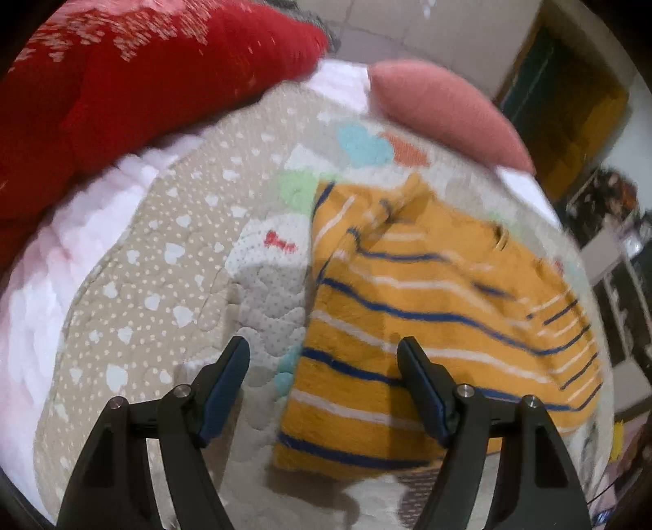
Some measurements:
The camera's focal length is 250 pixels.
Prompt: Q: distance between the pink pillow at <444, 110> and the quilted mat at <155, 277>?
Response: 509 mm

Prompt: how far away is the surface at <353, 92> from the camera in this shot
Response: 533 mm

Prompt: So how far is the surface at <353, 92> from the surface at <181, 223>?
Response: 600 mm

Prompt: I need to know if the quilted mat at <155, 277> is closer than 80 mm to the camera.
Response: Nope

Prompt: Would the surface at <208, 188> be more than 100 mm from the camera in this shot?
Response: Yep

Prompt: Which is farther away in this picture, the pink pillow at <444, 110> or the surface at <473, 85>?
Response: The surface at <473, 85>

